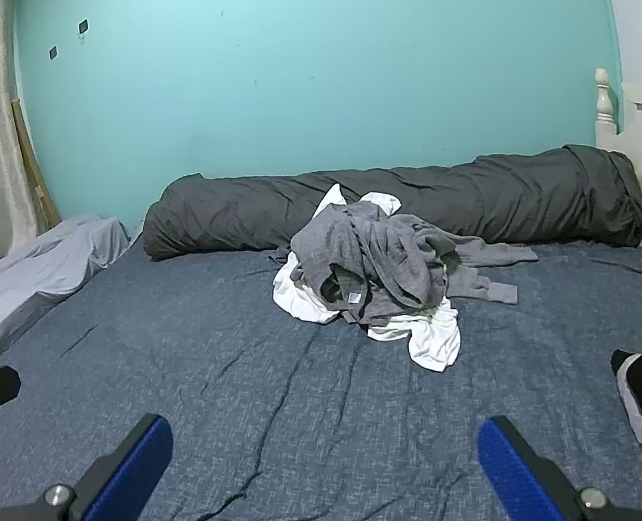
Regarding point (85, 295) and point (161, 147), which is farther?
point (161, 147)

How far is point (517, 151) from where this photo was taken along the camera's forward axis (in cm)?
115.0

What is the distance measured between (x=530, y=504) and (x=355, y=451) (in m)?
0.465

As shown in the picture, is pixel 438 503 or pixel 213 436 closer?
pixel 438 503

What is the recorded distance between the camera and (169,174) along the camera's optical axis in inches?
58.93

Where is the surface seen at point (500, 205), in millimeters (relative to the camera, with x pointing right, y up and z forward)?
(522, 174, 979)

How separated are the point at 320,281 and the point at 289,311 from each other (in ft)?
0.387

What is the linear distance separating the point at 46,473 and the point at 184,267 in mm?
816

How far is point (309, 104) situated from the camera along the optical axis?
1.268 m

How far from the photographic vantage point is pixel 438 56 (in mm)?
1089

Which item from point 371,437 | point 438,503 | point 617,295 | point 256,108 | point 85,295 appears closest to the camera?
point 438,503

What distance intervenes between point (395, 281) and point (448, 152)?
0.704m

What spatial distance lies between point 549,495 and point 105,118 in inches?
74.90

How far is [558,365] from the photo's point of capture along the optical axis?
0.550 meters

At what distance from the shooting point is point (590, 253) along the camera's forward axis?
85.4 centimetres

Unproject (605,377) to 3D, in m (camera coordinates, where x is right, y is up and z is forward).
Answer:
(0.510, -0.187, 0.485)

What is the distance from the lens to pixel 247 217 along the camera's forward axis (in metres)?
1.189

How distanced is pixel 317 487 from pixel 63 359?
0.780 m

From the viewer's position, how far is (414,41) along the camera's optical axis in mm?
1085

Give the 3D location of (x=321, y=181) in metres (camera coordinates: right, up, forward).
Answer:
(0.003, 0.275, 1.255)

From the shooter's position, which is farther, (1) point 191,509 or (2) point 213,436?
(2) point 213,436

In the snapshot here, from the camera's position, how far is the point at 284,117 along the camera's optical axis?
51.40 inches

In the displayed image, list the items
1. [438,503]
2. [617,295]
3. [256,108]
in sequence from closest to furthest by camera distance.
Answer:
1. [438,503]
2. [617,295]
3. [256,108]
